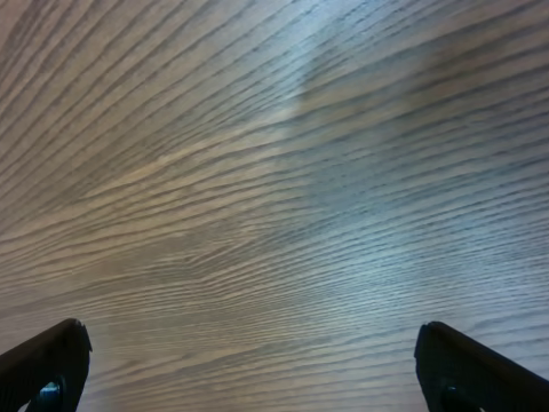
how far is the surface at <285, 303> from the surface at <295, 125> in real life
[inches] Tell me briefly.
The distance of the surface at <295, 125> from the surface at <285, 303> is about 5.1 inches.
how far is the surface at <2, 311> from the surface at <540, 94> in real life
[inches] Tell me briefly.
The distance of the surface at <540, 94> from the surface at <2, 311> is about 19.7 inches.
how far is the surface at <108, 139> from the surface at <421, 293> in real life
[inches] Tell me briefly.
The distance of the surface at <421, 293> from the surface at <108, 139> is about 8.7 inches.
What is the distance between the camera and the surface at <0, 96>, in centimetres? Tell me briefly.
The surface at <0, 96> has a depth from the camera of 24.6 centimetres.
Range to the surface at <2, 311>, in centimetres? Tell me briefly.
From the lens, the surface at <2, 311> is about 38.9 centimetres away.
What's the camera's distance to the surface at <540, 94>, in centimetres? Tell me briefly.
The distance between the lens and the surface at <540, 94> is 16.3 centimetres.
